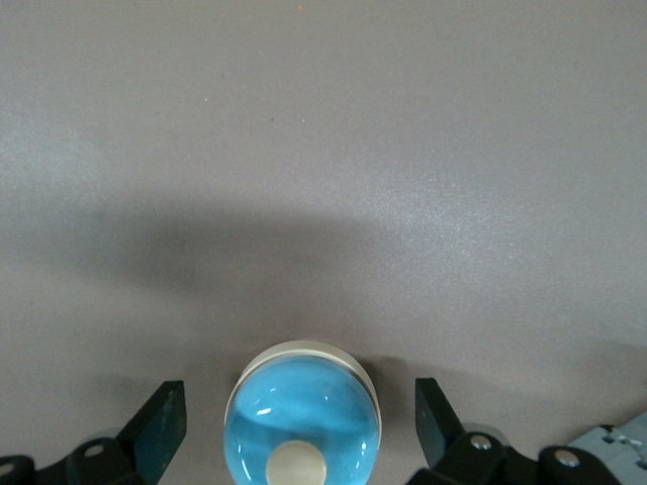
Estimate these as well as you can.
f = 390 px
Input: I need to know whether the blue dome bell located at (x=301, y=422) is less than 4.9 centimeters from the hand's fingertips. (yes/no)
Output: Yes
